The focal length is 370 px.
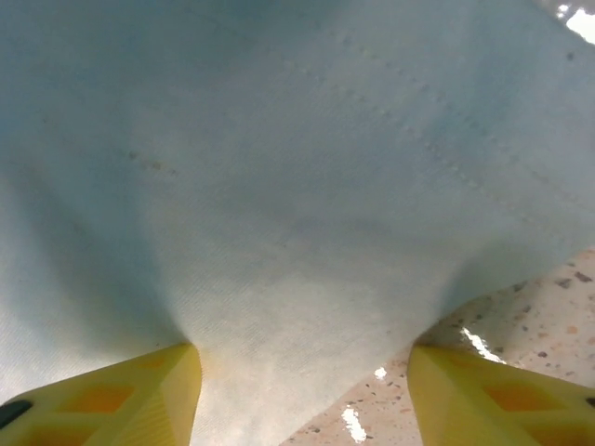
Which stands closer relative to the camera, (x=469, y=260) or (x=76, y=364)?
(x=469, y=260)

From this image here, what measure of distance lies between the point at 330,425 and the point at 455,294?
0.060m

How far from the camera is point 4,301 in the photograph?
0.272 ft

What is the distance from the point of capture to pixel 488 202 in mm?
62

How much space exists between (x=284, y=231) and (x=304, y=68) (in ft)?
0.094

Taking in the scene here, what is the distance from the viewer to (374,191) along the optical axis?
2.45 inches

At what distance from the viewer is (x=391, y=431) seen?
0.352 ft

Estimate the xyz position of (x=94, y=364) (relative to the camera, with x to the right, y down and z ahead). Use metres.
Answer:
(-0.054, 0.037, 0.095)

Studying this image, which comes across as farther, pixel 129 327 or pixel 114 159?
pixel 129 327

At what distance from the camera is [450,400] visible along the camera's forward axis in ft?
0.228

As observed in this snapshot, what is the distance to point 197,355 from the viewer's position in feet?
0.294

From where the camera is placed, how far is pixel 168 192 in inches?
2.52

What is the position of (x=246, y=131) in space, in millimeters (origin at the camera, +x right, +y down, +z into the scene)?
(-8, -15, 57)

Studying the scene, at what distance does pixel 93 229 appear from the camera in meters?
0.070

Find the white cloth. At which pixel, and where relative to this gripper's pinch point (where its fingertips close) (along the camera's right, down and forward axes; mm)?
[280, 186], offset (-5, -42, -31)

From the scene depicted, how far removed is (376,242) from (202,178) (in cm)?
3.4

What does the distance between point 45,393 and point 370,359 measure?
0.068 metres

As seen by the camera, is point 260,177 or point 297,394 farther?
point 297,394
